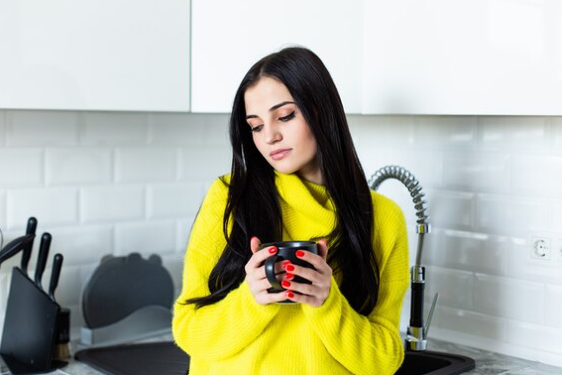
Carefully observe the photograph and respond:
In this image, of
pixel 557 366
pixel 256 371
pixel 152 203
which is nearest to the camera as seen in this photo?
pixel 256 371

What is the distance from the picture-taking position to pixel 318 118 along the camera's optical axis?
4.70 ft

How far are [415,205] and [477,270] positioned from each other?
25 cm

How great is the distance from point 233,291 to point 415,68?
58cm

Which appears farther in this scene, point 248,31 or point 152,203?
point 152,203

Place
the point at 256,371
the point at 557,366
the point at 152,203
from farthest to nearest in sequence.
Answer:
the point at 152,203 → the point at 557,366 → the point at 256,371

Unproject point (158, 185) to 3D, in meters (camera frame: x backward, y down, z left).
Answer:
(-2.24, -0.01, 0.32)

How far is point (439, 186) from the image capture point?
206cm

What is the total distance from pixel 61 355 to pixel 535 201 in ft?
3.59

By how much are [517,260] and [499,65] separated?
0.56 meters

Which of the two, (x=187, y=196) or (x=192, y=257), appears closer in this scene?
(x=192, y=257)

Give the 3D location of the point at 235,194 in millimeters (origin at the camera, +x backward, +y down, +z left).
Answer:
(-1466, 13, 78)

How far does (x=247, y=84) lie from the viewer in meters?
1.45

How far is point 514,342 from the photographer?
193 cm

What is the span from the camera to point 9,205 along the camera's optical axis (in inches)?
76.8

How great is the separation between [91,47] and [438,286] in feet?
3.25

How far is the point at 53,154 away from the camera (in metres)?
2.02

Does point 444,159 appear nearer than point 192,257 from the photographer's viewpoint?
No

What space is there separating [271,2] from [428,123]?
51 cm

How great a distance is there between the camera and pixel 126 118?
2154mm

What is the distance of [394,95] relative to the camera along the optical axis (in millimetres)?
1705

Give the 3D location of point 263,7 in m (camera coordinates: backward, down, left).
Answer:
(-1.83, -0.38, 0.04)

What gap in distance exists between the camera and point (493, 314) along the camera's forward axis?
1971mm
